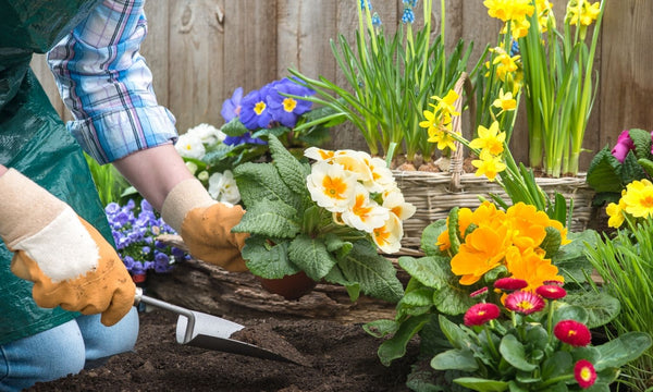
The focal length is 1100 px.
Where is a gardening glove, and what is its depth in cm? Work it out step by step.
Pixel: (206, 224)
Endpoints: (172, 188), (246, 269)
Span in the image = √((246 − 172)² + (269 − 188)²) = 110 px
Real span ≈ 15.2 cm
Depth = focal length × real span ÷ span in the image = 1100 × 15.2 ÷ 110 = 152.0 cm
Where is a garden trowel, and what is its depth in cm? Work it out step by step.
Pixel: (210, 331)
Endpoints: (134, 298), (304, 364)
Span in the image = √((304 − 134)² + (364 − 298)²) = 182 px
Real span ≈ 24.3 cm
Depth = focal length × real span ÷ span in the image = 1100 × 24.3 ÷ 182 = 146.9 cm
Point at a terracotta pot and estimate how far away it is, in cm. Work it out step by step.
Pixel: (290, 285)
Endpoints: (261, 285), (316, 284)
Span in the image = √((316 − 261)² + (285 − 284)²) = 55 px
Real span ≈ 7.3 cm
Depth = focal length × real span ÷ span in the image = 1100 × 7.3 ÷ 55 = 146.0 cm
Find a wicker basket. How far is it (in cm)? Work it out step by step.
Pixel: (473, 187)
Endpoints: (402, 192), (591, 190)
Span in the image = √((591 − 402)² + (192 − 190)²) = 189 px
Real span ≈ 30.5 cm
Depth = focal length × real span ÷ span in the image = 1100 × 30.5 ÷ 189 = 177.5 cm
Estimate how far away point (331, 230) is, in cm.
141.0
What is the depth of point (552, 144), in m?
1.850
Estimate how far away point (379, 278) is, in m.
1.396
